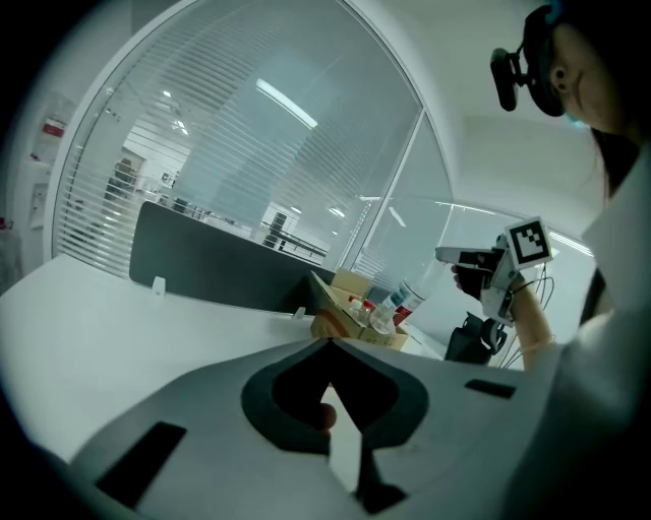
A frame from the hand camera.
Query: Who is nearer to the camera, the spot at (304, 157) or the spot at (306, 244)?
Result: spot at (304, 157)
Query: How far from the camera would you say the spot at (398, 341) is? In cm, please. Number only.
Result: 38.8
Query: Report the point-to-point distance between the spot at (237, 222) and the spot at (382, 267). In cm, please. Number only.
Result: 90.0
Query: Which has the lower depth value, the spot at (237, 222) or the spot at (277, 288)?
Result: spot at (237, 222)
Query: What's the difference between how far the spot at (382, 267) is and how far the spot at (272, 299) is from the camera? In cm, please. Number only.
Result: 44.8
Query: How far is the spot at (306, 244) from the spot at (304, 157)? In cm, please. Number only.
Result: 35.3
